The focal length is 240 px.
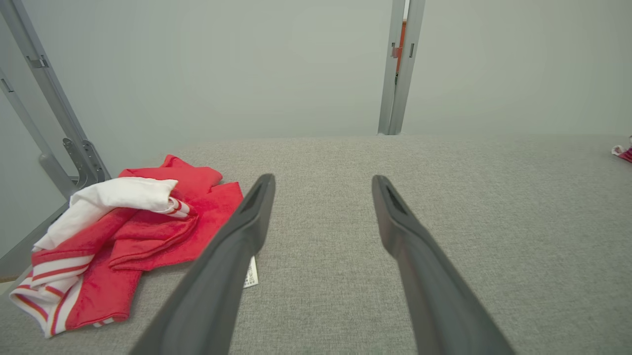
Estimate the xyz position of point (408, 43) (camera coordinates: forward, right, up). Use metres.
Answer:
(0.632, 0.246, 0.336)

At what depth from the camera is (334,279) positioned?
0.207 meters

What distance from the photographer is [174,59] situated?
0.654 m

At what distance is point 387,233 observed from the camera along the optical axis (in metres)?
0.084

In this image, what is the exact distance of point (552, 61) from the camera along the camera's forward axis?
0.645m

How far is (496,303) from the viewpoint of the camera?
18.6 cm

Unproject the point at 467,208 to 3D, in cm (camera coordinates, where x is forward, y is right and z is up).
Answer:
(27.0, 17.2, -4.4)

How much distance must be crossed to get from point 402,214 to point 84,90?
38.81 inches

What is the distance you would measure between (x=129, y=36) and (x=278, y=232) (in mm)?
727

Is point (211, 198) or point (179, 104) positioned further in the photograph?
point (179, 104)

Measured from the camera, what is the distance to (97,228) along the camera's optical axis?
0.207 metres

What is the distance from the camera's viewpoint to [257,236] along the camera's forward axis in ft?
0.268

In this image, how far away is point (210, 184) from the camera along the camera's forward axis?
0.918 feet

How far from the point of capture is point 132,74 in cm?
67.2

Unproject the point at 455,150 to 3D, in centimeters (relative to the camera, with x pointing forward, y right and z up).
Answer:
(39.2, 22.9, 3.2)

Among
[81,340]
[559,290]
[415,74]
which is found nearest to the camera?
[81,340]

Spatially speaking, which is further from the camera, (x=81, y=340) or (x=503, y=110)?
(x=503, y=110)

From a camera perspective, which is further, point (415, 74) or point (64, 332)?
point (415, 74)

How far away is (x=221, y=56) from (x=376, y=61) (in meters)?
0.421

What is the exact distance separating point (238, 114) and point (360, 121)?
0.375m

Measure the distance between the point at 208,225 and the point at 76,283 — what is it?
0.384 feet

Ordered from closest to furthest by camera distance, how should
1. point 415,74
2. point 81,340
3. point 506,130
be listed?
point 81,340, point 415,74, point 506,130

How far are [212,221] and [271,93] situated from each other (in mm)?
540
